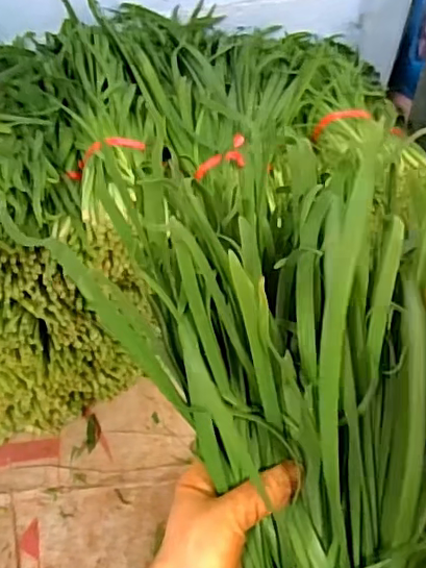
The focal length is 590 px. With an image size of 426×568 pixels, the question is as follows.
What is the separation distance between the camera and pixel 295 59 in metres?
0.908

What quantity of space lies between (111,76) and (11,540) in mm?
634

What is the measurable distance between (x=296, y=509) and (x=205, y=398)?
9.3 cm

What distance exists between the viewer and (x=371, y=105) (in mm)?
877

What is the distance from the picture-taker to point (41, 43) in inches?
35.19

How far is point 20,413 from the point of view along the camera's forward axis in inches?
31.35

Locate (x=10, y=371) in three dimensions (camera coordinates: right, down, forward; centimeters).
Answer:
(-26.9, 11.7, 76.4)

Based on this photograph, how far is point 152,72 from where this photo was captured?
76.7 centimetres

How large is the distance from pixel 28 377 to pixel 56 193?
10.33 inches

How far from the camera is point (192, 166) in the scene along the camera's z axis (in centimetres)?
70.4

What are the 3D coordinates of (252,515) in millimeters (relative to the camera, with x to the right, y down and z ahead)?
(24, 140, 346)

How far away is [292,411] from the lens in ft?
1.174

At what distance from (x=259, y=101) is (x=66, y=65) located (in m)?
0.282

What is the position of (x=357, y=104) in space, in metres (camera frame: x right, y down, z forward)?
(0.199, -0.245, 0.848)

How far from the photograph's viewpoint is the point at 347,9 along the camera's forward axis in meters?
0.977

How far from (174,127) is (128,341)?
0.453 meters

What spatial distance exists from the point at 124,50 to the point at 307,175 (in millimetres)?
293

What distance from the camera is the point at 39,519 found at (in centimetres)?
80.1
